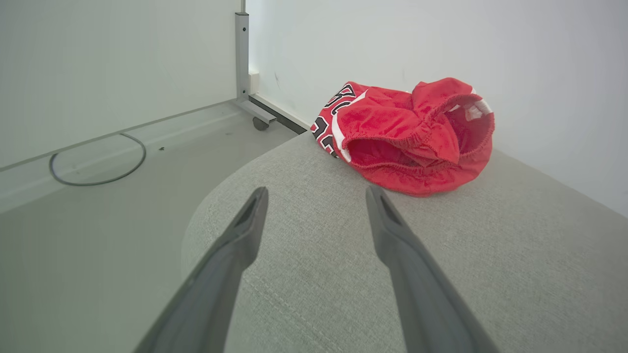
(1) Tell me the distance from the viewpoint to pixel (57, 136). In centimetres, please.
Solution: roughly 61.0 centimetres
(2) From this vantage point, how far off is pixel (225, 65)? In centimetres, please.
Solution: roughly 86.4 centimetres
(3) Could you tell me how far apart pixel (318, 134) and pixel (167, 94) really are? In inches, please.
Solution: roughly 26.7 inches
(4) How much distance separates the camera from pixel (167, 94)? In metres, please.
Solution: roughly 0.774 metres
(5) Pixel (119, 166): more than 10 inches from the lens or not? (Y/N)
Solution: Y
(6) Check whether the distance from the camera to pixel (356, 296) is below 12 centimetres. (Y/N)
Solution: N
